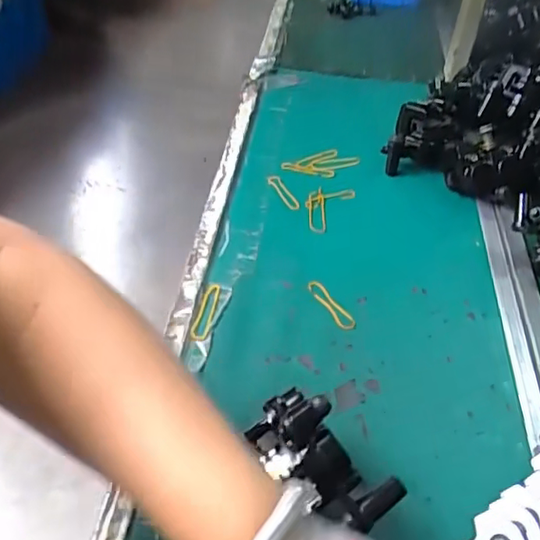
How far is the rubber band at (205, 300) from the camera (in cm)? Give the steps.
Edge pixels: (216, 284), (196, 341)
Physical size ≈ 5.1 cm
Apparent size = √((216 − 196)² + (341 − 284)²) = 60 px
Focal length ≈ 570 px
Distance from the camera = focal length × physical size ÷ apparent size = 570 × 5.1 ÷ 60 = 48.5 cm
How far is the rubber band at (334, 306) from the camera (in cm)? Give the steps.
Edge pixels: (309, 281), (352, 329)
Physical size ≈ 5.6 cm
Apparent size = √((352 − 309)² + (329 − 281)²) = 64 px
Distance from the camera = focal length × physical size ÷ apparent size = 570 × 5.6 ÷ 64 = 49.9 cm
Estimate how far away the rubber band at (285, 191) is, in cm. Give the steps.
Edge pixels: (270, 176), (297, 210)
Physical size ≈ 4.7 cm
Apparent size = √((297 − 270)² + (210 − 176)²) = 43 px
Distance from the camera = focal length × physical size ÷ apparent size = 570 × 4.7 ÷ 43 = 62.3 cm
